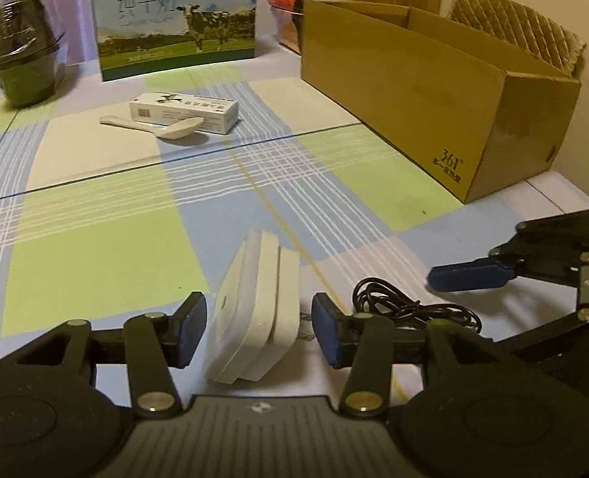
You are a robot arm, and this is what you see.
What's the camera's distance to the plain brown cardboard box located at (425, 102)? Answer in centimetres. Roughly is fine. 31 cm
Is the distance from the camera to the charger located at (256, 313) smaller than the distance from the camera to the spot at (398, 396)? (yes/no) Yes
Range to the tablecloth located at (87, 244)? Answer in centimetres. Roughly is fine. 23 cm
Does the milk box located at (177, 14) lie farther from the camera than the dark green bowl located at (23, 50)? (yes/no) Yes
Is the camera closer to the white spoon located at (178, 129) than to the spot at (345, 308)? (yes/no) No
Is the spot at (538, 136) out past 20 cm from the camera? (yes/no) Yes
